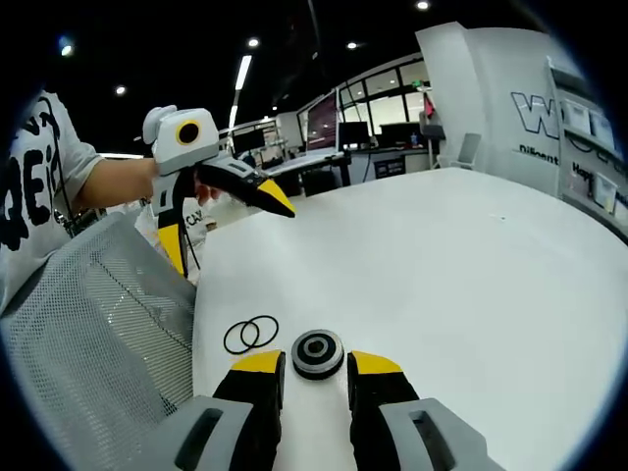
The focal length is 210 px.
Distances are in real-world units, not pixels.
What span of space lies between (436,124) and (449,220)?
7.353 ft

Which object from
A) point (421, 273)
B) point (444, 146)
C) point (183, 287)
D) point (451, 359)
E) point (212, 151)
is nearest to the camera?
point (451, 359)

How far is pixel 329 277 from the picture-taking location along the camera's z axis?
0.855ft

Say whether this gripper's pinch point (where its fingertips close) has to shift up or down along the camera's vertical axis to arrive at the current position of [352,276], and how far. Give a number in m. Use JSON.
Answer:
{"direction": "up", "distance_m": 0.028}

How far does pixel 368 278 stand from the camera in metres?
0.244

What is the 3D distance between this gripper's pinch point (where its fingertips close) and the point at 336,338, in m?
0.035

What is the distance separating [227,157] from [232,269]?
18.2 cm

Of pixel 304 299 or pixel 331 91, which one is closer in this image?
pixel 304 299

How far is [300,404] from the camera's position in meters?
0.125

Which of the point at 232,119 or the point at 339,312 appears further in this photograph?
the point at 232,119

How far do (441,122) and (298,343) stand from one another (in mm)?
2529

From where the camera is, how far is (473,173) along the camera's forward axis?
67.2 cm

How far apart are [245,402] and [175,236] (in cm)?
13.7

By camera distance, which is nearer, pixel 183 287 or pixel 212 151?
pixel 212 151

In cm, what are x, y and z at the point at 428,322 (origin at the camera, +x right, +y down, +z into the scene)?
(10.6, 7.0, 16.9)

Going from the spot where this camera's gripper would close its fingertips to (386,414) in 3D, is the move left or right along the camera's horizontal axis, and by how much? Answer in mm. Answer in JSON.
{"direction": "right", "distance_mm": 17}

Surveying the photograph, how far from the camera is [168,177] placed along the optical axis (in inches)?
6.82

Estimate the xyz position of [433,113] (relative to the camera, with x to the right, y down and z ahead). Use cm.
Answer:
(132.0, -154.2, 171.3)

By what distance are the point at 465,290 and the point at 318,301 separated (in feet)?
0.559

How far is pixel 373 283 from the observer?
9.25 inches

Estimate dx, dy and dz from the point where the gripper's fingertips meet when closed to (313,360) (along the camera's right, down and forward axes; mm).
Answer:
(-7, 23, 17)

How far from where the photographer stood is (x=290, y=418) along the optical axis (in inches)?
4.54

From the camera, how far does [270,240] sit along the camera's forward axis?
390mm

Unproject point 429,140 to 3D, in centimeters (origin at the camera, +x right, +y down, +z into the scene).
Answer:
(126.9, -122.4, 187.0)

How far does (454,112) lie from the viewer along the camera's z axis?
1.444m

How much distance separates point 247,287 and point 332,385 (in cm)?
18.0

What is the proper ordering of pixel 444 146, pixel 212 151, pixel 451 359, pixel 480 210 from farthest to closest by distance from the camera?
pixel 444 146 → pixel 480 210 → pixel 212 151 → pixel 451 359
